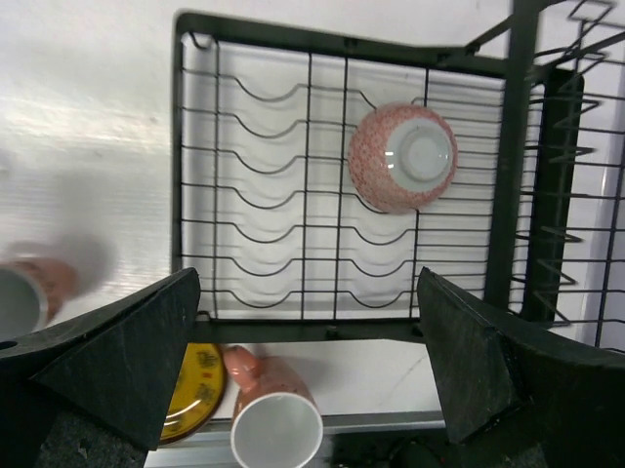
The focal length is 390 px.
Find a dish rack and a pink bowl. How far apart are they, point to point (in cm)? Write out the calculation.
Dish rack: at (298, 262), depth ≈ 40.7 cm
Pink bowl: at (402, 160), depth ≈ 35.7 cm
Difference across the image ≈ 14.1 cm
Depth difference = 40.7 − 35.7 = 5.0 cm
Total distance = √(difference across the image² + depth difference²) = √(14.1² + 5.0²) = 15.0 cm
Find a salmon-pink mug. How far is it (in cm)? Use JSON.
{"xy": [276, 433], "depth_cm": 37.6}
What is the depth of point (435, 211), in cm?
43.3
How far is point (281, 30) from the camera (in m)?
0.34
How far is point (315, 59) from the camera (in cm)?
38.7
